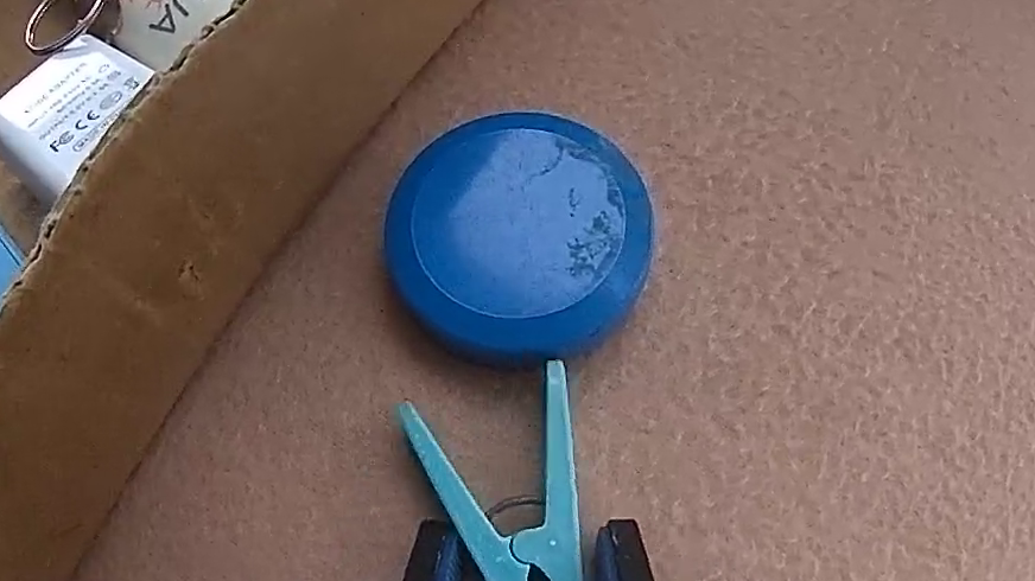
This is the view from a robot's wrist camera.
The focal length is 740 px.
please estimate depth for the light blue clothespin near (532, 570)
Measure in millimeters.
121
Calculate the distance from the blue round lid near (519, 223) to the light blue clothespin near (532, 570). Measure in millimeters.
61
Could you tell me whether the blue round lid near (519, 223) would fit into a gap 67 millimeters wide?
yes
